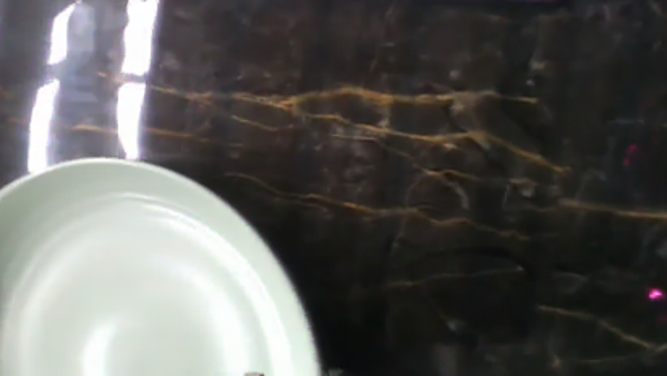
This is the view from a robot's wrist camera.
Prompt: Depth to the surface at (243, 161), please. [centimetres] Tell me briefly.
Response: Depth: 31.5 cm.

Prompt: So how far away from us is the surface at (572, 264) in this picture, in centimetres? Tell me briefly.
Response: Maybe 27.7 cm.

Prompt: Estimate how far from the lens the dish seen at (106, 323) is. [centimetres] Tell me briefly.
Response: Depth: 33.7 cm.

Prompt: 60 cm — is the surface at (332, 307) closer than that to the camera?
Response: yes

Prompt: Along the viewing direction, how far away is the surface at (446, 277), in centimetres? Tell me briefly.
Response: Depth: 29.1 cm.

